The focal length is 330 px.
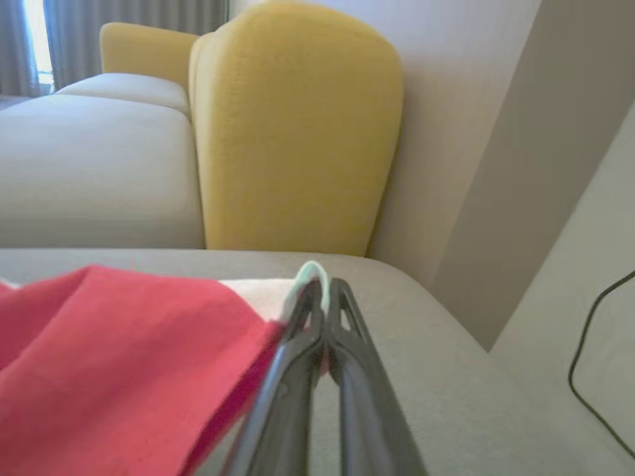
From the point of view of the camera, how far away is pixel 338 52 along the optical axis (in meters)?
0.477

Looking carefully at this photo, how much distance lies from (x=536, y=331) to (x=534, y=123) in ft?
1.284

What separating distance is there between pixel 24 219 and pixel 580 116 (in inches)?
32.16

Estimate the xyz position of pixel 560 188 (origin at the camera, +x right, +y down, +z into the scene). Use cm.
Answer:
(38.9, -7.9, 51.5)

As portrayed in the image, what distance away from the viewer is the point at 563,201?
53.3 centimetres

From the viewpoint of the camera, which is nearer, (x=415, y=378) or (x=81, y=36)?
(x=415, y=378)

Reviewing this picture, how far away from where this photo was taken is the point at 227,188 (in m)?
0.522

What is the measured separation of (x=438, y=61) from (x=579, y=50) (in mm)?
181

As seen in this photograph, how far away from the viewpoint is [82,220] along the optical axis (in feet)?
1.673

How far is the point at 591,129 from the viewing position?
47.3 cm

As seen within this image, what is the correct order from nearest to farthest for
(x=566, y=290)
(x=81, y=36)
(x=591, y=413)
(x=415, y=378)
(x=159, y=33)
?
(x=415, y=378) → (x=591, y=413) → (x=566, y=290) → (x=159, y=33) → (x=81, y=36)

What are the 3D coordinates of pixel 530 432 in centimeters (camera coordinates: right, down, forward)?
(17.5, 16.0, 24.8)

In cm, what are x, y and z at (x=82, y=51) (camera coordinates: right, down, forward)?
(-206.2, -164.0, 293.2)

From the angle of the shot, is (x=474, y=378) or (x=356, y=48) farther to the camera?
(x=356, y=48)

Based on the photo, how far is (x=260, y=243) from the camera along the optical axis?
569mm

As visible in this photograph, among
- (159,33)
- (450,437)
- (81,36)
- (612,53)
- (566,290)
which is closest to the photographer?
(450,437)

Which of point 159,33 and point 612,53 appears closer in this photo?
point 612,53

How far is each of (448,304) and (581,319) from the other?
22.4cm

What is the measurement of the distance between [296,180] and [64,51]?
3538 millimetres

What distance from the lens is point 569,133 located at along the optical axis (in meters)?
0.462

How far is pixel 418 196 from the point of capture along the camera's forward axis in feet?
1.776

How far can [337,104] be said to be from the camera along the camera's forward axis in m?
0.498
